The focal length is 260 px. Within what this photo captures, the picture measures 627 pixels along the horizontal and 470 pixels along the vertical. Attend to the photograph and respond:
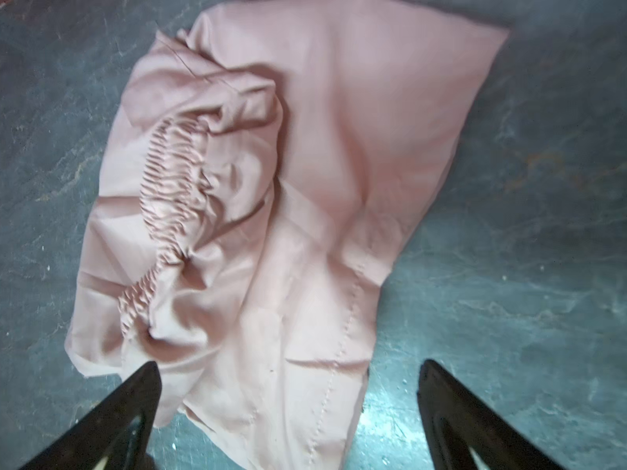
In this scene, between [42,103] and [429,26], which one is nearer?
[429,26]

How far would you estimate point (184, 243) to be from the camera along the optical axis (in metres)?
0.158

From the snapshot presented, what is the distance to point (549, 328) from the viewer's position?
16.2 centimetres

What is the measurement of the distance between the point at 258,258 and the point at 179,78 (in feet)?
0.468

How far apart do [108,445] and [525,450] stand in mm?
103

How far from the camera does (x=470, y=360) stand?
17.3 cm

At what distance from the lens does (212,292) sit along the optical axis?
16.8cm

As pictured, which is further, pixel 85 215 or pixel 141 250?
pixel 85 215

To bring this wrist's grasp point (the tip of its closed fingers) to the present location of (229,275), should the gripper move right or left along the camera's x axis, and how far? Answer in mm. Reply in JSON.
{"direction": "left", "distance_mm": 45}

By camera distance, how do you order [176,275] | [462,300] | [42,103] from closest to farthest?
[176,275]
[462,300]
[42,103]

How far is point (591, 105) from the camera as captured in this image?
15.9 cm

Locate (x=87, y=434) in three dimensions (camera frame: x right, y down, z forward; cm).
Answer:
(-5.5, 4.6, 5.9)

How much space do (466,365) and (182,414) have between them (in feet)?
0.788

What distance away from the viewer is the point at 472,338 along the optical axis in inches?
6.80

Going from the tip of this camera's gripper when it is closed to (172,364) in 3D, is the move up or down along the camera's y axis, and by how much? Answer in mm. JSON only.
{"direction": "down", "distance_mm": 28}

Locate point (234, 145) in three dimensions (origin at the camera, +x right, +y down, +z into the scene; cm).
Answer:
(-5.0, -5.3, 16.1)

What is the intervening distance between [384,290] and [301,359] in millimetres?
71

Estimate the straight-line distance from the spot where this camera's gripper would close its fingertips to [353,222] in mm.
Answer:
98

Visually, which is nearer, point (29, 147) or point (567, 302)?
point (567, 302)

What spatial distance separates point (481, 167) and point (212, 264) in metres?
0.175

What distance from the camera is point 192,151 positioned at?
0.154 m

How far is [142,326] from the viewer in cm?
15.9

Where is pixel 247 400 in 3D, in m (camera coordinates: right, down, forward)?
(-0.051, 0.117, 0.199)

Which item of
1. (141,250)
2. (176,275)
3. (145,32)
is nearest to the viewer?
(176,275)

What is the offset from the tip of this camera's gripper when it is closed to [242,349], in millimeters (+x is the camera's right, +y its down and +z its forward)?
(-44, 34, 104)

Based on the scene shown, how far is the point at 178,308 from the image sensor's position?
156 mm

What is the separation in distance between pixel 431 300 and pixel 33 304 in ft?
1.570
